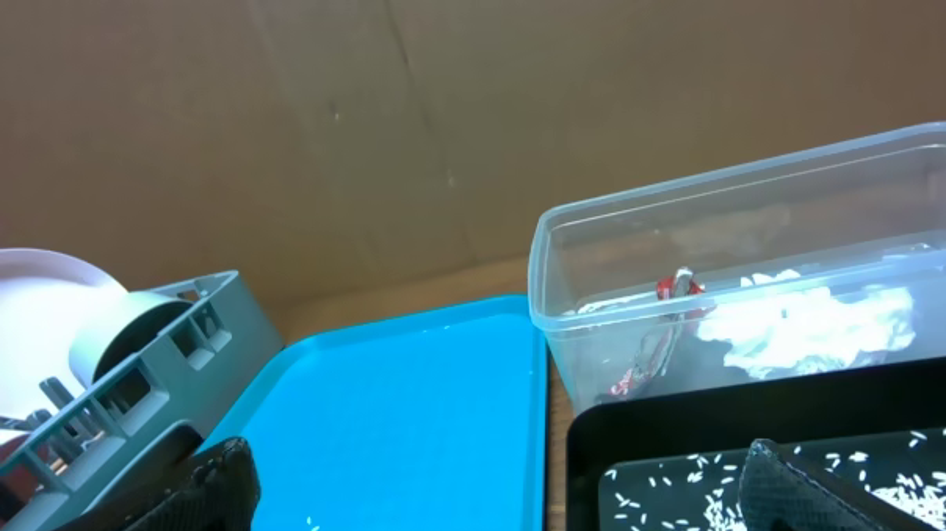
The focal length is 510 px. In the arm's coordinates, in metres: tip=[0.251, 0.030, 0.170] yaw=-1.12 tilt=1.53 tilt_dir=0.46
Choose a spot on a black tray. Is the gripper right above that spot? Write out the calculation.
Black tray: at (937, 392)
Going straight down, the gripper lands: below the picture
Offset right in the picture ≈ 0.193 m
Offset up in the picture ≈ 0.140 m
Picture right, in the arm's axes = (cos(yaw), sin(yaw)) = (cos(-1.12), sin(-1.12)) = (0.436, -0.900)
Picture up, in the arm's axes = (-sin(yaw), cos(yaw)) = (0.900, 0.436)
Move = offset right * picture right + offset up * picture up = 0.193 * (0.436, -0.900) + 0.140 * (0.900, 0.436) = (0.210, -0.113) m
New position = tip + move = (0.251, 0.030) + (0.210, -0.113) = (0.461, -0.083) m
Length of the move = sqrt(0.210^2 + (-0.113)^2) = 0.238 m
Lined up (within 0.02 m)? 0.238 >= 0.02, so no
